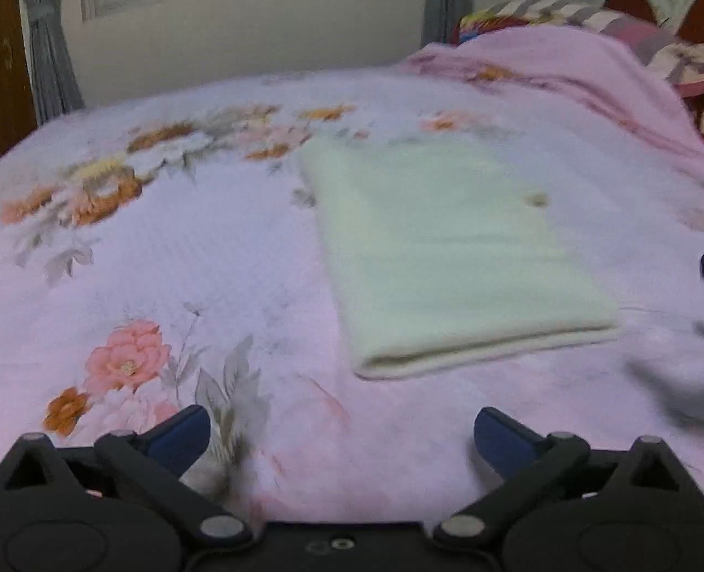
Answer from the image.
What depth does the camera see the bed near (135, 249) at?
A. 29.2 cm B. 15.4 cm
A
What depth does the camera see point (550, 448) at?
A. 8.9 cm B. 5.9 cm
A
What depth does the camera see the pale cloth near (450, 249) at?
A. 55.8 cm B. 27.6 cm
B
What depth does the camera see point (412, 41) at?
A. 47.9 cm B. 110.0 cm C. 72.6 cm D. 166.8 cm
D
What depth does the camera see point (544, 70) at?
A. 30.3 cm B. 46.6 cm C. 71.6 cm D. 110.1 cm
C
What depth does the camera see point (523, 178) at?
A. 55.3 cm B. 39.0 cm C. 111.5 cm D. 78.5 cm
B
